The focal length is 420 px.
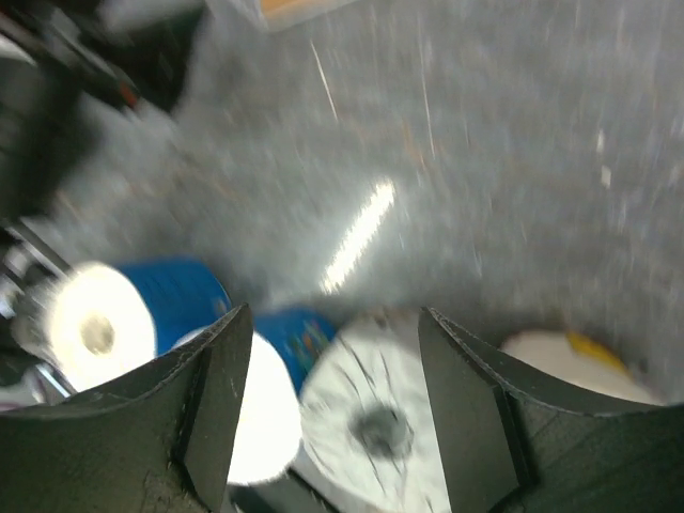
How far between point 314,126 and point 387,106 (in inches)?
2.58

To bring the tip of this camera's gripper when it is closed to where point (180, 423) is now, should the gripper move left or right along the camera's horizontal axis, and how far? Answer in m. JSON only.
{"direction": "left", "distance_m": 0.030}

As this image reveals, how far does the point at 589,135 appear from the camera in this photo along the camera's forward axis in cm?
29.3

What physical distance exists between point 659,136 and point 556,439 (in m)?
0.310

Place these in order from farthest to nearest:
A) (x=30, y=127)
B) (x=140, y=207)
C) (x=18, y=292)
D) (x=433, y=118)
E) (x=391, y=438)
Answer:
1. (x=18, y=292)
2. (x=140, y=207)
3. (x=433, y=118)
4. (x=30, y=127)
5. (x=391, y=438)

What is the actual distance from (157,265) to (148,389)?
30.6cm

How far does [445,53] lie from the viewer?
323 mm

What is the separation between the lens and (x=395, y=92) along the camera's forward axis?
33.8 centimetres

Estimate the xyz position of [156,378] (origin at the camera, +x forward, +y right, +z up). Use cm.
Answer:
(8.5, -3.7, -2.5)

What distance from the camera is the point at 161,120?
16.53 inches

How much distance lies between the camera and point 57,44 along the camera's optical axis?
25.0 cm

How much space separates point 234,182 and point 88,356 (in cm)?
19.2

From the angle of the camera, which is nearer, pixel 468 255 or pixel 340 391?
pixel 340 391

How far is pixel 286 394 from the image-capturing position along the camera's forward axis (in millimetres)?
271

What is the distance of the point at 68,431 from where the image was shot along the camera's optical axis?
4.9 centimetres

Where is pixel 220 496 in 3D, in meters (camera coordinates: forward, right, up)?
(0.110, -0.032, -0.063)

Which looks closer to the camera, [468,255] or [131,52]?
[131,52]

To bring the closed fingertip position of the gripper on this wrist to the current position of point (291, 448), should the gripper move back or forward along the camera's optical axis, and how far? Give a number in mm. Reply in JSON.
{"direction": "forward", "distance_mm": 123}

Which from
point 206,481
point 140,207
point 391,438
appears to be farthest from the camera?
point 140,207

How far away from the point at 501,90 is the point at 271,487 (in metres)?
0.401

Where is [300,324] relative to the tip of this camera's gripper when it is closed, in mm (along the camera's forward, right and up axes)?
(185, -29, -33)

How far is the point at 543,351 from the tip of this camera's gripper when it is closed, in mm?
170

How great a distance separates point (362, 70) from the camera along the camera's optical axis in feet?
1.137

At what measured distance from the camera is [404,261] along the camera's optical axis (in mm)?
344

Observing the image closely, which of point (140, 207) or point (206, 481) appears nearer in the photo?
point (206, 481)

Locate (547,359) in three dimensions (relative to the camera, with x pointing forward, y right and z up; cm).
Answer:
(24.1, 12.0, -5.9)

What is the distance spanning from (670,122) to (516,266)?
0.448ft
